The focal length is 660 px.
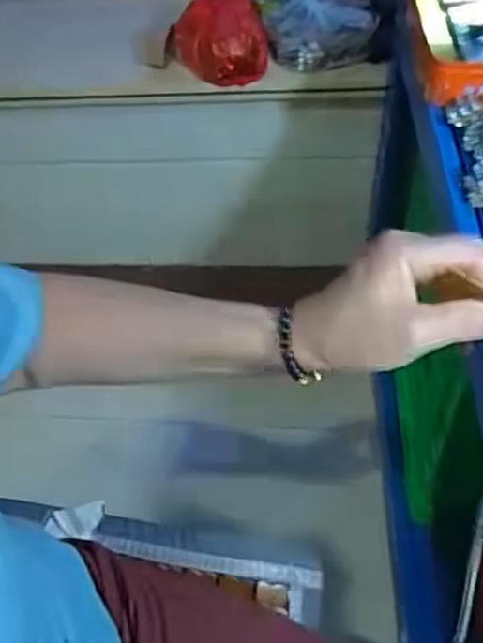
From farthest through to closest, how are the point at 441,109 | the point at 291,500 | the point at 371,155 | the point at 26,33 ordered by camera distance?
the point at 26,33 > the point at 371,155 > the point at 291,500 > the point at 441,109

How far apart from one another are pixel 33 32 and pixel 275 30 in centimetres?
67.3

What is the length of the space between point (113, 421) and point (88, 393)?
2.88 inches

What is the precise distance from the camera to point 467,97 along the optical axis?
75.8 centimetres

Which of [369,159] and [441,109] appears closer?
[441,109]

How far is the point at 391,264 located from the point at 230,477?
36.11 inches

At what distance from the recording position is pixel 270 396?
45.46 inches

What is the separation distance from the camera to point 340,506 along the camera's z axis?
3.767ft

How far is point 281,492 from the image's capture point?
1.180m

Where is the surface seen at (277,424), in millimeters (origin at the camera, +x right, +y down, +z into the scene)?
(63, 187, 1248)

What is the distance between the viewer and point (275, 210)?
4.745 ft

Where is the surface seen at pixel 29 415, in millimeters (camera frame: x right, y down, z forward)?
(-418, 185, 1289)

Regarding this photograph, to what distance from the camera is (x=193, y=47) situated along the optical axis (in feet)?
3.500

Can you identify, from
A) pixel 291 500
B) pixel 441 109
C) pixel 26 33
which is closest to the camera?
pixel 441 109

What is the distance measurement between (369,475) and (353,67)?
710 millimetres

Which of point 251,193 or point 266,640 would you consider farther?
point 251,193

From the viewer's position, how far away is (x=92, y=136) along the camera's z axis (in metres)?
1.276

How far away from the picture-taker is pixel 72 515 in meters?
0.631

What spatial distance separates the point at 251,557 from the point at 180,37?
0.871 metres

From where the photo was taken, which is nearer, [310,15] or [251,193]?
[310,15]

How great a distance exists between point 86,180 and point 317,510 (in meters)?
0.802

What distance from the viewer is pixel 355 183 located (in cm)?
136.9

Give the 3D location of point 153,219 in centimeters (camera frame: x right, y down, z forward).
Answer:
(-20.2, -23.3, 147.6)
